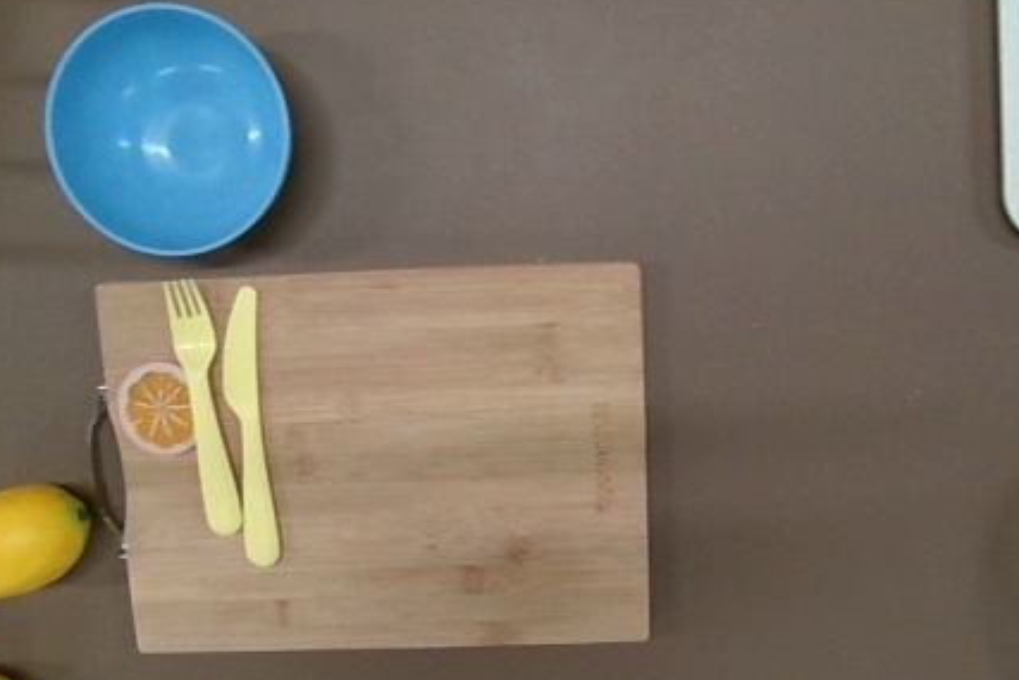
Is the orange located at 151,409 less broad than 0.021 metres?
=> no
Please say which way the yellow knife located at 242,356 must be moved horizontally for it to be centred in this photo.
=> right
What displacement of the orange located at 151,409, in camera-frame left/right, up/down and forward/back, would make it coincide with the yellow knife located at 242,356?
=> right: 0.057 metres / up: 0.032 metres / back: 0.005 metres
